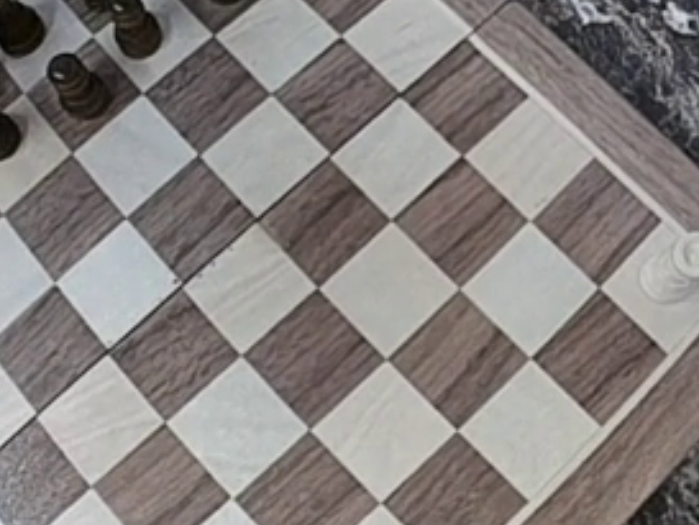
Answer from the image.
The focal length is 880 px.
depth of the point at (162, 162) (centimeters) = 27.5
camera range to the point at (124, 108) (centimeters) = 27.9
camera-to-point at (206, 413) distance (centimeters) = 25.7
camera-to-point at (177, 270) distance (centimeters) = 26.7
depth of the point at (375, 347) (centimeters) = 26.0
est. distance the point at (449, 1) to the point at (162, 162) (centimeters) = 11.0
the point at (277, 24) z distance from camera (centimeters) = 28.5
